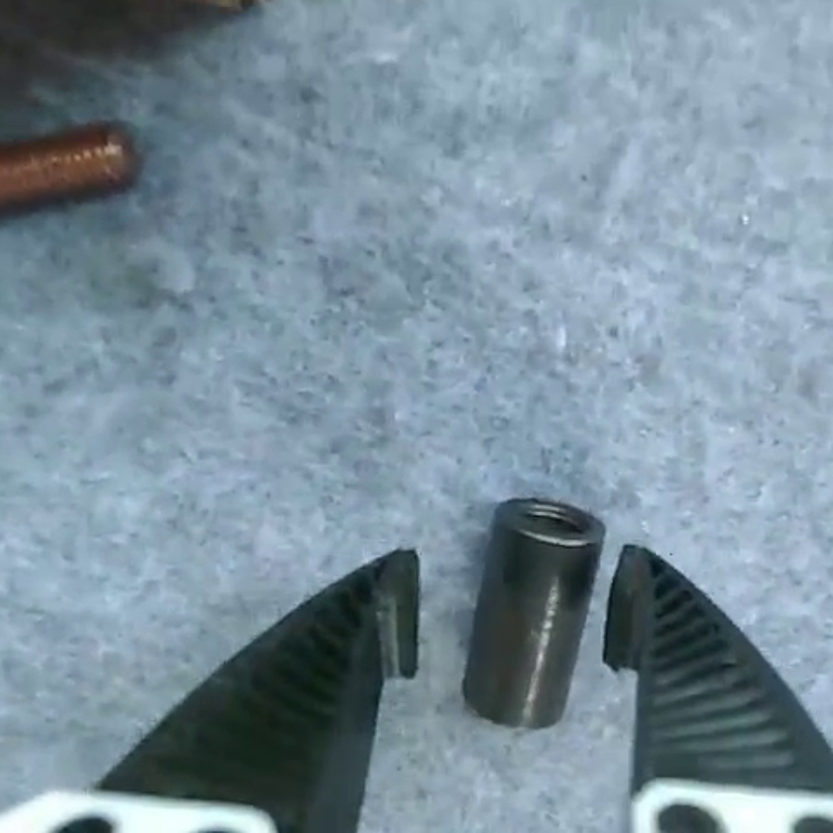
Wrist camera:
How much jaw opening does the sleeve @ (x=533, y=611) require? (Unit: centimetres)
about 1.7 cm
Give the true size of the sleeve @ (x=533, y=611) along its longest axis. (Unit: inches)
about 1.4 in
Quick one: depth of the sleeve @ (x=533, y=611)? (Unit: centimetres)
about 11.5 cm
